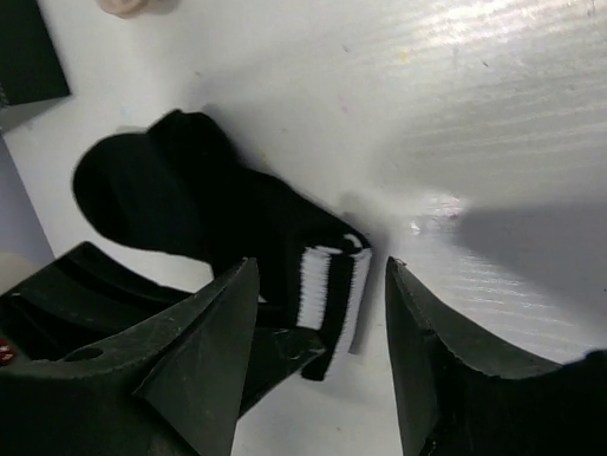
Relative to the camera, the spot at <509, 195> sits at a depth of 0.131 m.
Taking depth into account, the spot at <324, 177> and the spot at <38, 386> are 0.151 m apart.
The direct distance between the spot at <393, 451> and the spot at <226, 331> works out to 0.154 m.
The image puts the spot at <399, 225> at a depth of 0.167 m.
